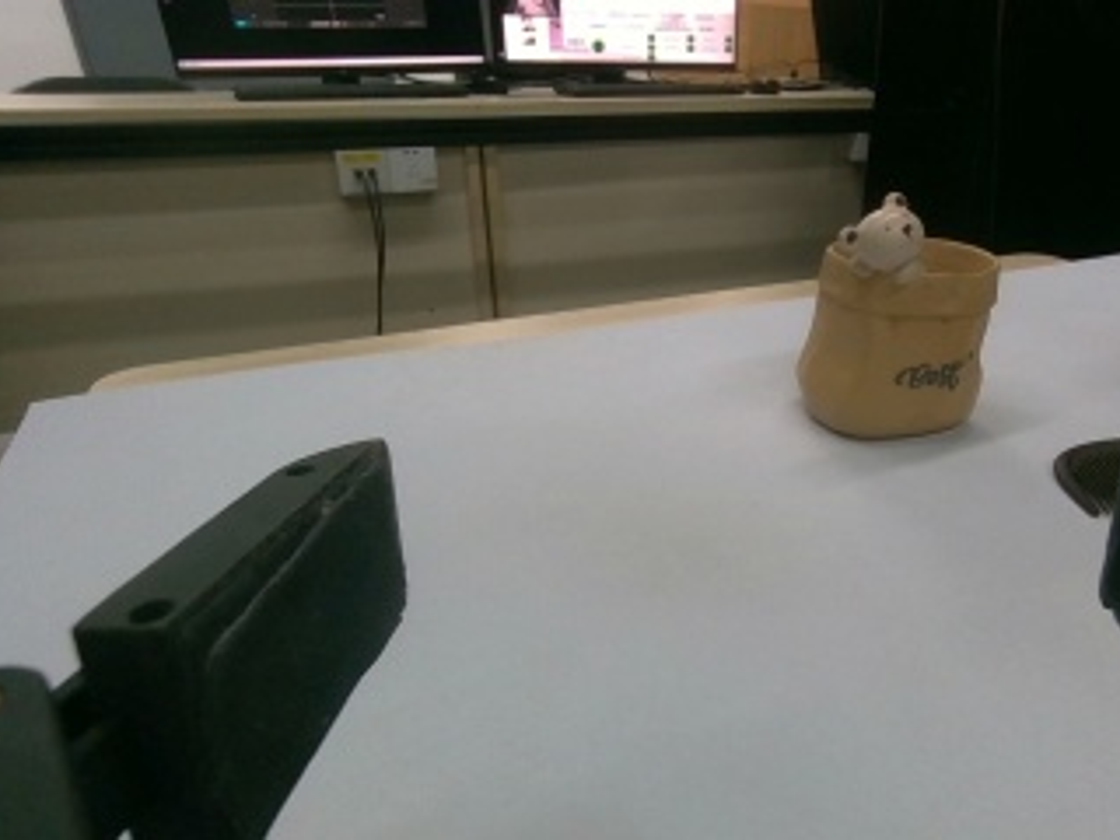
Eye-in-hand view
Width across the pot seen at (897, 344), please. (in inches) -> 2.9 inches
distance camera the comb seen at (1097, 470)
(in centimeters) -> 32.2 centimeters
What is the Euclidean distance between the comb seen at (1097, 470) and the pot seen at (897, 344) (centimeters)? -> 10.0 centimeters
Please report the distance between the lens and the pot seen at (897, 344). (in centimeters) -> 32.8 centimeters
